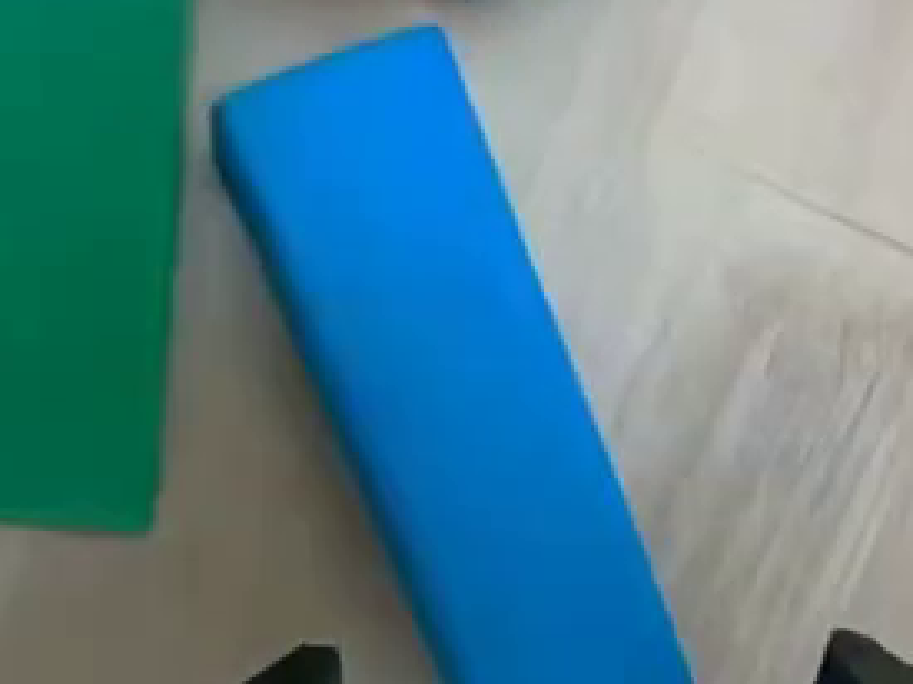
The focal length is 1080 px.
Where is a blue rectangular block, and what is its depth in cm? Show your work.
Position in the image: (449, 396)
Opposite edges: (346, 454), (571, 364)
Apparent size = √((571 − 346)² + (454 − 364)²) = 242 px
True size ≈ 2.4 cm
Distance = focal length × true size / apparent size = 1080 × 2.4 / 242 = 10.7 cm
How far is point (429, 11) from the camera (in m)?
0.12
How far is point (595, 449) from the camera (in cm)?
11.1
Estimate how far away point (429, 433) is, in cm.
10.6
